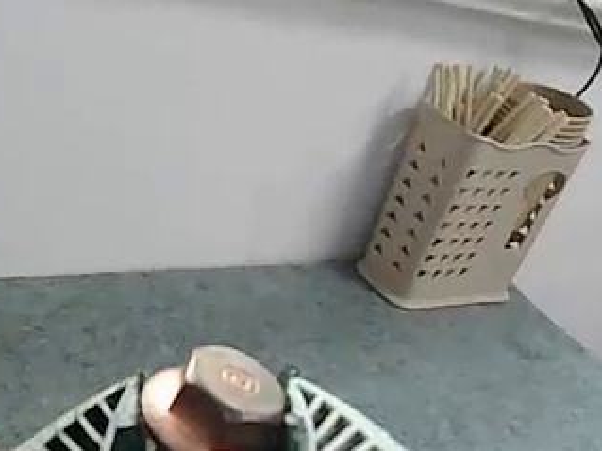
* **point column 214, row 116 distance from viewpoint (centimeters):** 58
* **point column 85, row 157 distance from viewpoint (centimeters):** 54
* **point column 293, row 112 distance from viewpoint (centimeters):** 62
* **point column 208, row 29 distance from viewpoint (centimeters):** 54
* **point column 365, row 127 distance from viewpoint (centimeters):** 67
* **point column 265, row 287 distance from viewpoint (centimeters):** 66
